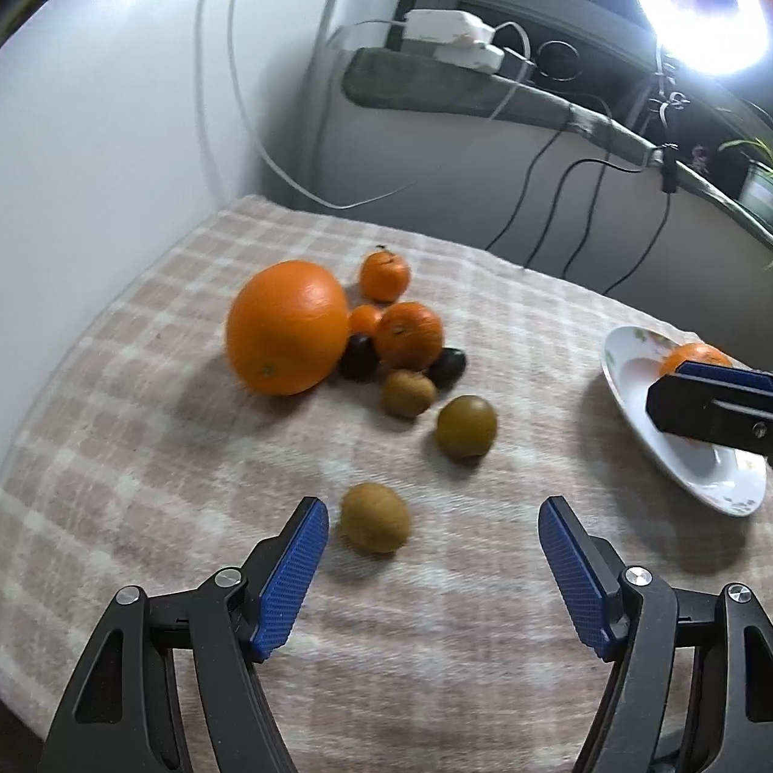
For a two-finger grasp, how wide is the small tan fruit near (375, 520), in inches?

1.1 inches.

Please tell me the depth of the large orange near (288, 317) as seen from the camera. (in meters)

0.151 meters.

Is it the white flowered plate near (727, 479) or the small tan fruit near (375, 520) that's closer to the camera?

The small tan fruit.

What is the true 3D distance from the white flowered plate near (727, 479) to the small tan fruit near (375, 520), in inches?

10.3 inches.

